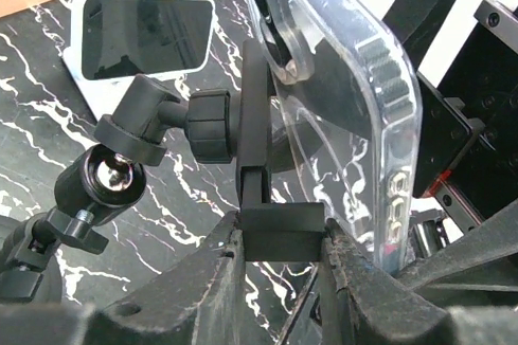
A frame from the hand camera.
How far does the camera sit from the phone at pixel (140, 33)?
The camera is 396 mm from the phone at pixel (140, 33).

I need to center on the phone at pixel (140, 33). Shift left or right?
My answer: left.

